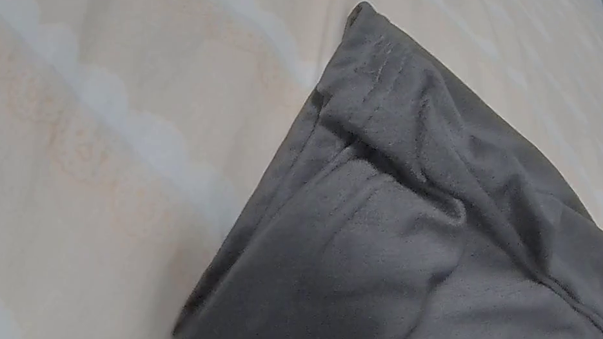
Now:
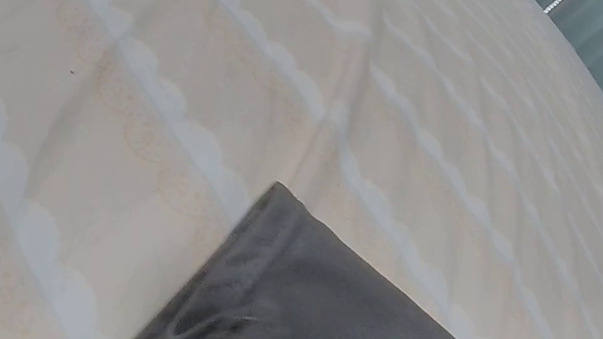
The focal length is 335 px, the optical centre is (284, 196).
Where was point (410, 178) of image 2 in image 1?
[424, 20]
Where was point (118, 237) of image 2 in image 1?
[187, 77]
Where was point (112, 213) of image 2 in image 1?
[174, 58]
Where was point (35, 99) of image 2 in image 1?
out of view
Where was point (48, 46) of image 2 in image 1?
out of view
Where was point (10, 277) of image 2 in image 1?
[84, 134]
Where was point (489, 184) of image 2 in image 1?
[491, 27]
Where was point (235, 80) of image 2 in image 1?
out of view
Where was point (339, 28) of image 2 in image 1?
out of view
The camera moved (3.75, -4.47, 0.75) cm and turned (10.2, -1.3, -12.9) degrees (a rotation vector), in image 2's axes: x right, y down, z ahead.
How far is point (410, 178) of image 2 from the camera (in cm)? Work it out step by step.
In image 1: (424, 20)
Lens distortion: too large to triangulate
Estimated depth ≈ 19.9 cm
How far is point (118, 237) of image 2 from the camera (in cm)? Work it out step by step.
In image 1: (187, 77)
Lens distortion: too large to triangulate
Estimated depth ≈ 11.8 cm
